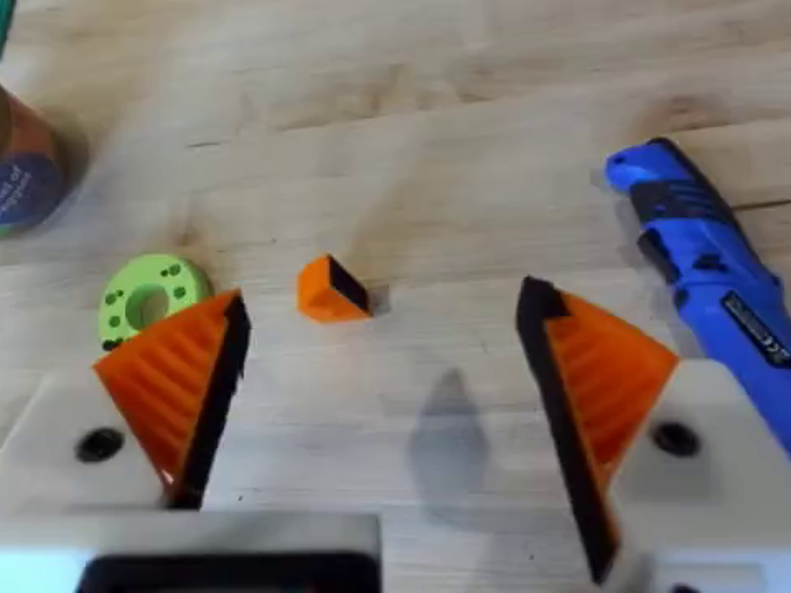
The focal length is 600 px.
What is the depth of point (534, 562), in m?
0.36
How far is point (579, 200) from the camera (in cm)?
42.3
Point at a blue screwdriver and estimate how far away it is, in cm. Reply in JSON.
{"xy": [694, 244], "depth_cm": 35.9}
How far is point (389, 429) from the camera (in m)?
0.41
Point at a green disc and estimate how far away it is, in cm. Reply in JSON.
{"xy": [159, 285], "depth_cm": 47.4}
